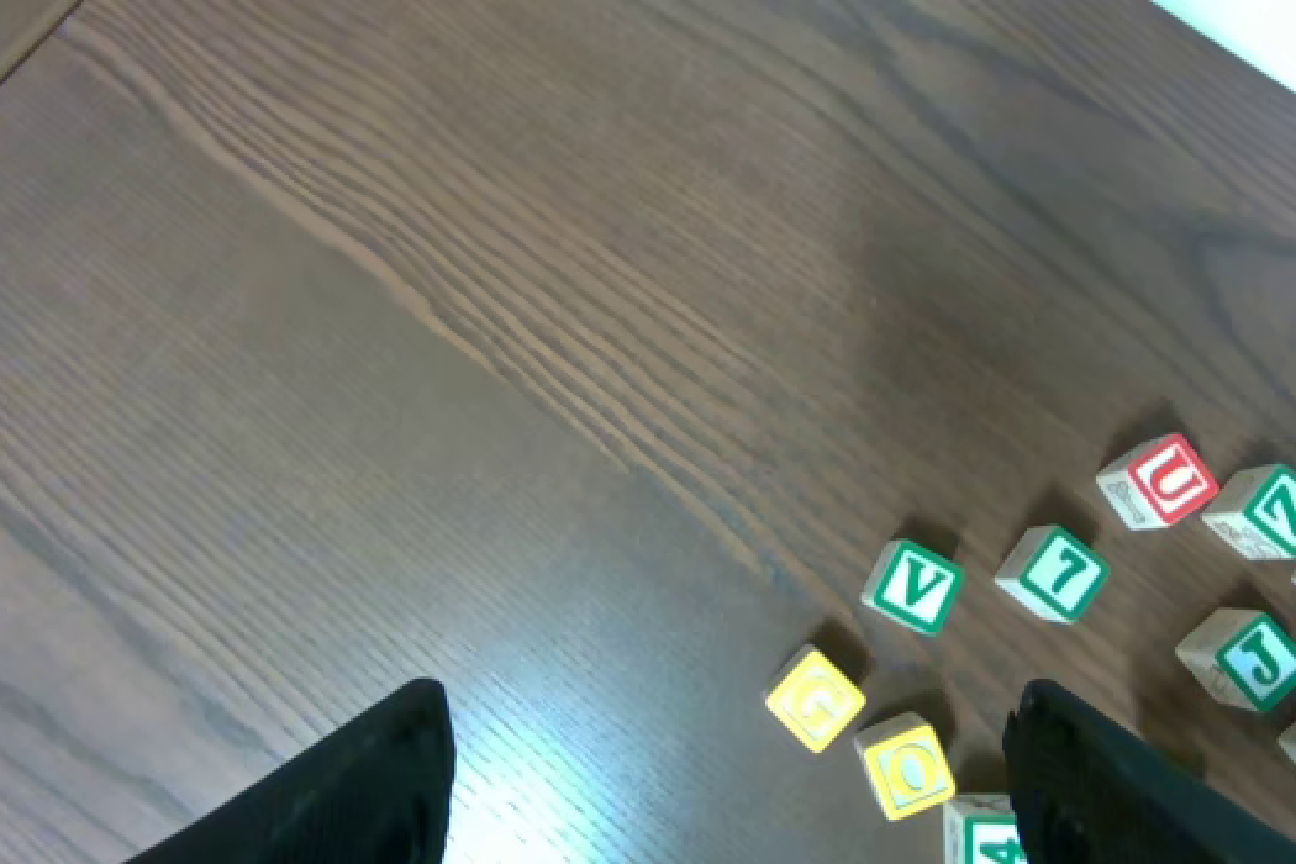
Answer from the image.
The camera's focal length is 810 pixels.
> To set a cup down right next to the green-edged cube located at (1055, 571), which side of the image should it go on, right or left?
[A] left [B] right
B
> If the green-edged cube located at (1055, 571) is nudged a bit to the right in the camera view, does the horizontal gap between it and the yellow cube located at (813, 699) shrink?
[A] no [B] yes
A
